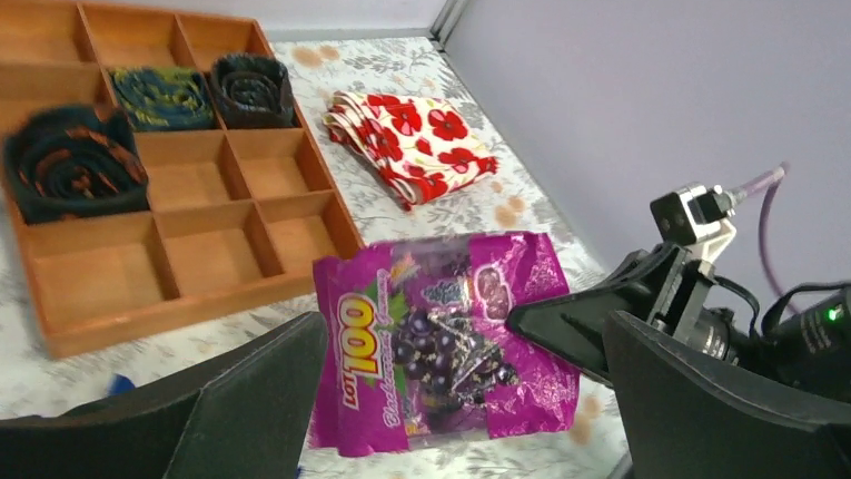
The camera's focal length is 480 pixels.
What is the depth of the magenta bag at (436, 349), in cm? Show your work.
Actual size ≈ 11.9 cm
Edges: (423, 240), (447, 437)
Size in pixels = √((447 − 423)² + (437 − 240)²) = 198 px
Distance from the camera = focal length × actual size ÷ size in pixels = 480 × 11.9 ÷ 198 = 28.8 cm
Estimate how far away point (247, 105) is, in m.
0.511
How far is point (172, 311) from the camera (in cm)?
37.7
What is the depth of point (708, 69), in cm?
62.5
